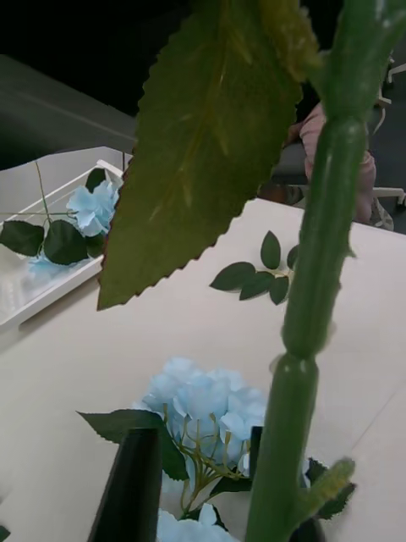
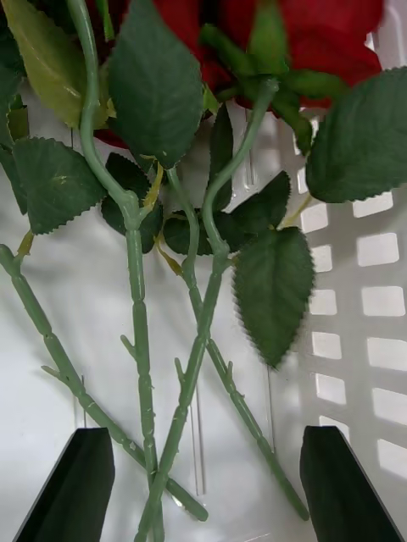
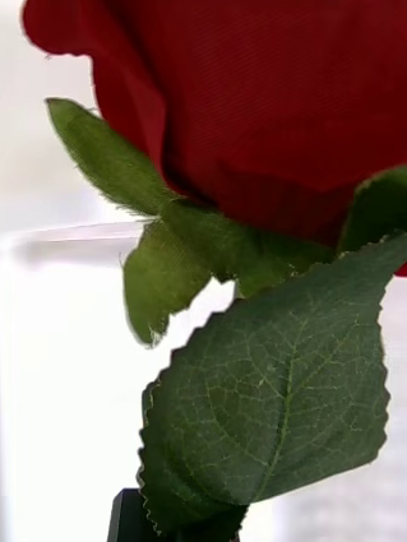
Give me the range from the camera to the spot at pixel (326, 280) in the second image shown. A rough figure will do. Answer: roughly 7 inches
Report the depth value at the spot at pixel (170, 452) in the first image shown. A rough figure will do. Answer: roughly 11 inches
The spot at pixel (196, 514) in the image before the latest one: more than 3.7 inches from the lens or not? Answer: yes
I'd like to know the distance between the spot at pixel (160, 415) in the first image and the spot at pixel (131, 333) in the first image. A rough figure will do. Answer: roughly 8 inches
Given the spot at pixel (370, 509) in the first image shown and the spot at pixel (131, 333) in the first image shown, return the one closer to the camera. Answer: the spot at pixel (370, 509) in the first image shown
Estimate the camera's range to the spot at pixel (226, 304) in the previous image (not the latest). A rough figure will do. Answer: roughly 8 inches
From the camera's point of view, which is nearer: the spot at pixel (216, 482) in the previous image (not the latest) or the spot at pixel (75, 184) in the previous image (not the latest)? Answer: the spot at pixel (75, 184) in the previous image (not the latest)
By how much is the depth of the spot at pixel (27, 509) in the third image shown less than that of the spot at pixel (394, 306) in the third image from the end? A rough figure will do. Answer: 3 inches
